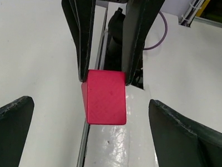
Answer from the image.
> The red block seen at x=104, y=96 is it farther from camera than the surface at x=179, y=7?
Nope
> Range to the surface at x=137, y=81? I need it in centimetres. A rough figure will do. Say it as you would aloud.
Sixty-one centimetres
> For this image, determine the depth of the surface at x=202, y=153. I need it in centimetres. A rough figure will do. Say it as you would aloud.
Eight centimetres
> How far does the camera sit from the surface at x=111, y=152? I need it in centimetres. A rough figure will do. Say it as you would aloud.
Forty-six centimetres
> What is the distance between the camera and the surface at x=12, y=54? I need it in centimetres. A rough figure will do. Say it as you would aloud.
Fifty-five centimetres
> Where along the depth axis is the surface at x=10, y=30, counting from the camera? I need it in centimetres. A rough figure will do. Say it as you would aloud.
Sixty centimetres
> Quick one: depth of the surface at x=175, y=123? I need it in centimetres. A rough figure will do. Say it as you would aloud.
Ten centimetres
